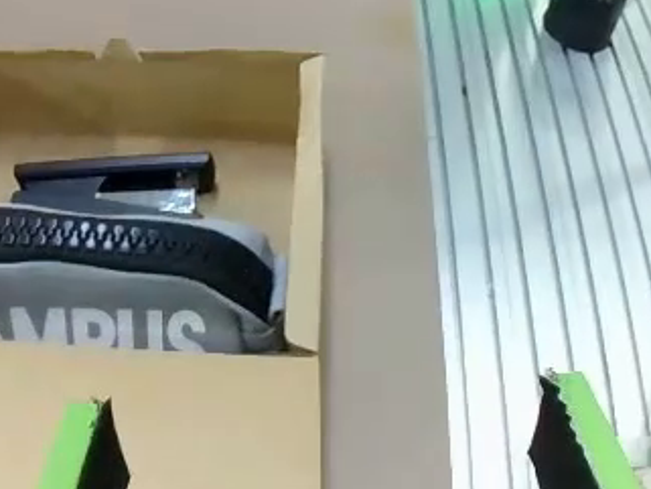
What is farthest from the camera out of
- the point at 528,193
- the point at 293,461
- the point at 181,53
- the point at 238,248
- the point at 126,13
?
the point at 528,193

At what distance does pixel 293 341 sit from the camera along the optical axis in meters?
0.310

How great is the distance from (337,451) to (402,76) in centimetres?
27.3

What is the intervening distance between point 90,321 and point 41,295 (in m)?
0.027

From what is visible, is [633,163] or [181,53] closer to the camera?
[181,53]

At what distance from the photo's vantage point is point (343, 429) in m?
0.386

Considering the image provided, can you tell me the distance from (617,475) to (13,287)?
28.7 cm

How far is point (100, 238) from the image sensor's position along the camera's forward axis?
1.061 ft

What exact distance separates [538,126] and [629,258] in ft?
0.512

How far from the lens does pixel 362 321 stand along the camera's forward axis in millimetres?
418

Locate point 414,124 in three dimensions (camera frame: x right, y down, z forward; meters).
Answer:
(0.061, -0.081, 0.495)

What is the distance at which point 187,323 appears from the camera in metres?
0.340

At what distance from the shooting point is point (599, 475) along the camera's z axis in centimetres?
10.7

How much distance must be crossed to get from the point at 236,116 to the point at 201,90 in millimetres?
30

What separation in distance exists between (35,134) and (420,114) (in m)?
0.261

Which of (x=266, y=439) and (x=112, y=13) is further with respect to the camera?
(x=112, y=13)

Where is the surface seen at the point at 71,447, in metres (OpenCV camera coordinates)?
(-0.043, 0.035, 0.117)

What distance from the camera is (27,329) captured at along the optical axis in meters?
0.335

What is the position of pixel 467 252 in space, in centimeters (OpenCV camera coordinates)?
(11.9, 0.7, 60.8)

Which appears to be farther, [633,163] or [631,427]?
[633,163]

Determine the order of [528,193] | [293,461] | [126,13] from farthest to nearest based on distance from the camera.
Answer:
[528,193]
[126,13]
[293,461]

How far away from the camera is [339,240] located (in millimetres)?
444

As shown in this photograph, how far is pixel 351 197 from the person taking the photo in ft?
1.512
